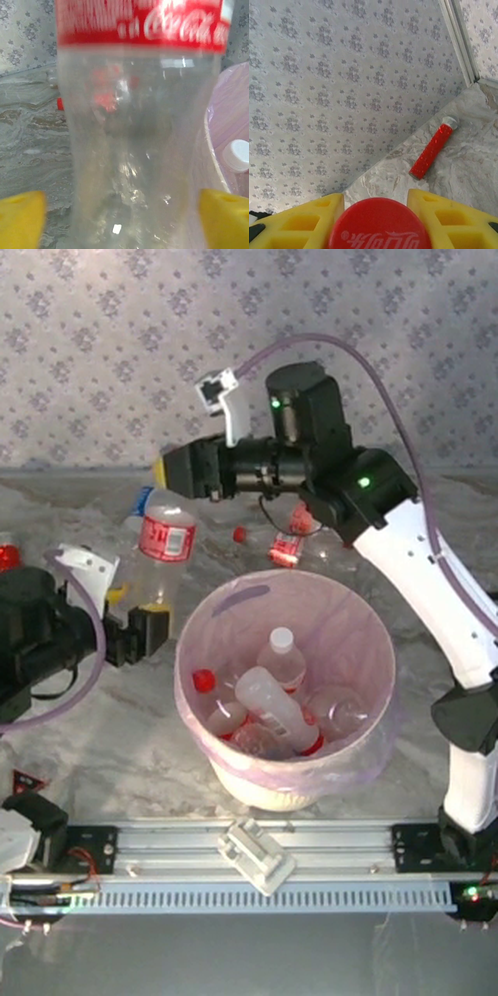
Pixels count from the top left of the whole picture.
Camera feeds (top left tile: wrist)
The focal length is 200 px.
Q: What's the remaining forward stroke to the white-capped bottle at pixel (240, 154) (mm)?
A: 111mm
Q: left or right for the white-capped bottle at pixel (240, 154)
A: Right
